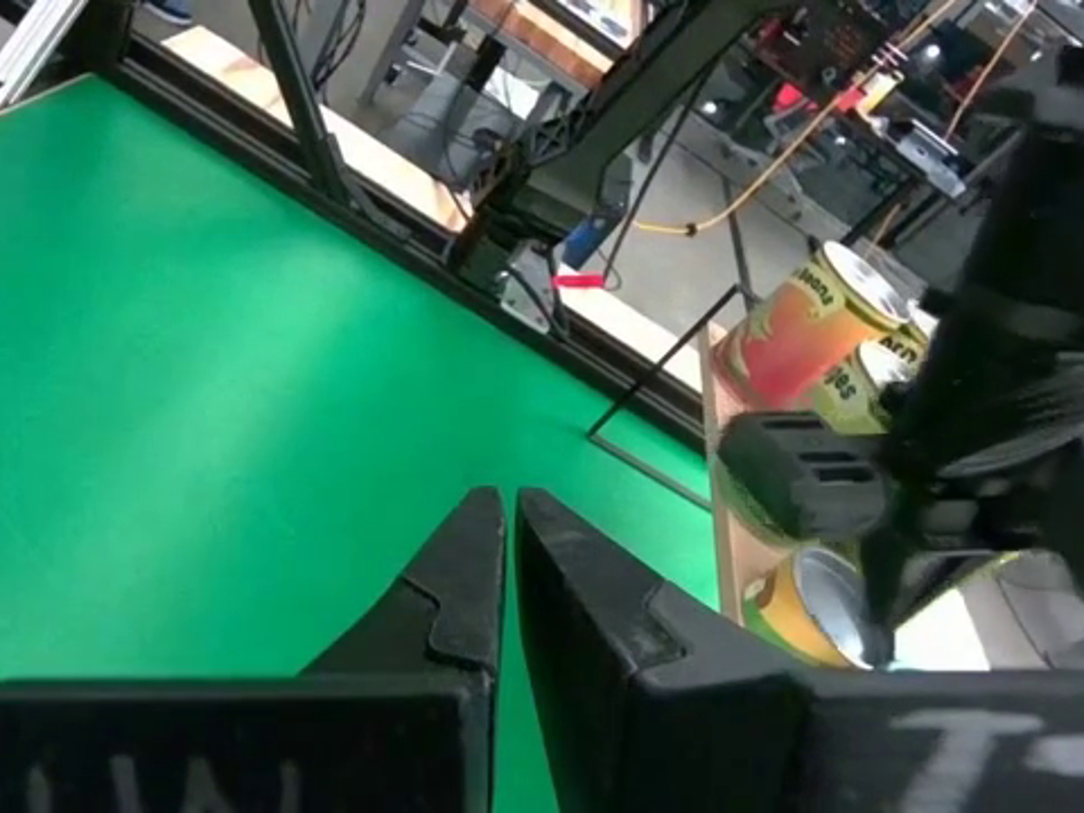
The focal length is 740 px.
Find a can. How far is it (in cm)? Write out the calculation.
Pixel: (832, 308)
Opposite edges: (742, 393), (876, 272)
Size in pixels = √((876 − 742)² + (393 − 272)²) = 181 px
Physical size ≈ 10.9 cm
Depth = focal length × physical size ÷ size in pixels = 740 × 10.9 ÷ 181 = 44.6 cm
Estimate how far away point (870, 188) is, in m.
3.925
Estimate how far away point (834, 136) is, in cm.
379.2
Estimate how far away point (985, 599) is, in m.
2.791
